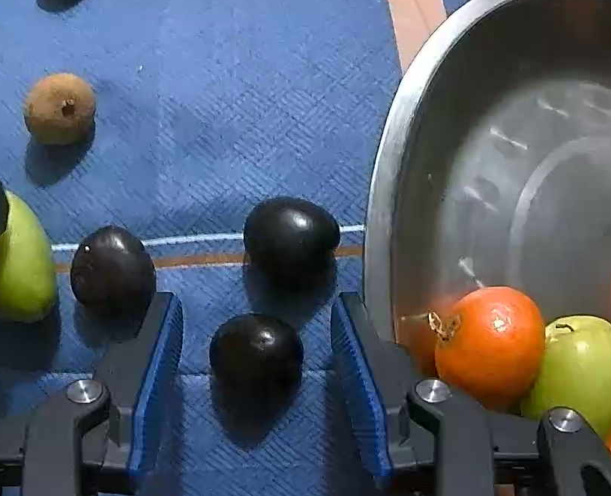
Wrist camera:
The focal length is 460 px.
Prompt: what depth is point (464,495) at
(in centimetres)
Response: 5.9 centimetres.

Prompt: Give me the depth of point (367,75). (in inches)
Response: 6.4 inches.

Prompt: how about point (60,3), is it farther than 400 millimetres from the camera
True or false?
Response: False.

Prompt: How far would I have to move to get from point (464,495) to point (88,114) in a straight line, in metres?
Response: 0.154 metres.

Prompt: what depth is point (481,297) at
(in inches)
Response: 5.1 inches.

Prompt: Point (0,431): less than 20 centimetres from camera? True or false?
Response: True.

